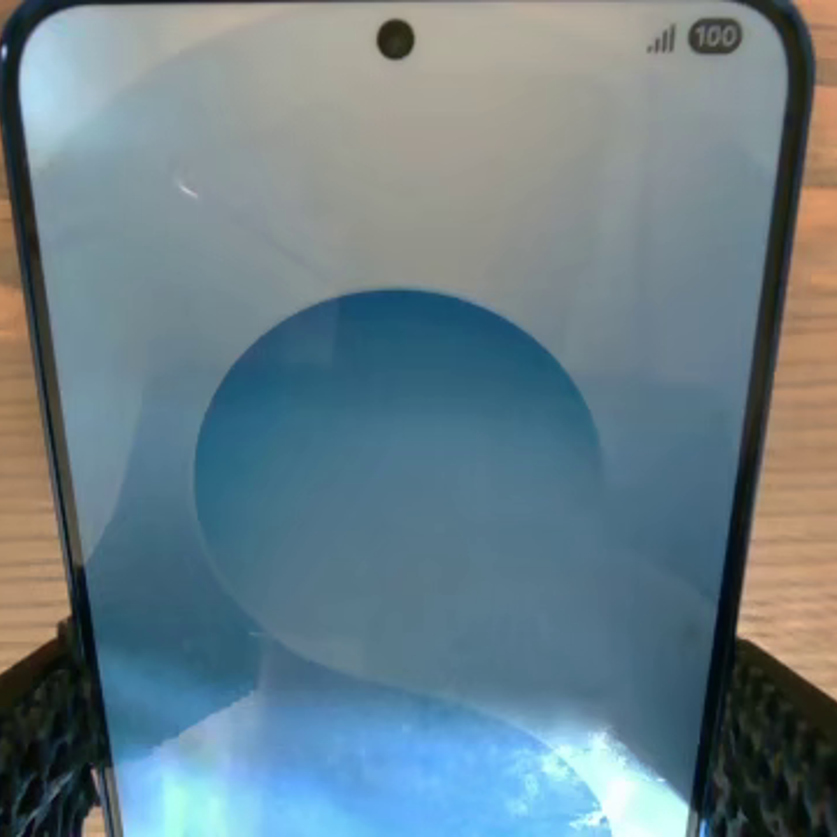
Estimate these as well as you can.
the phone at (405,222) distance from fingertips: 0.057 m
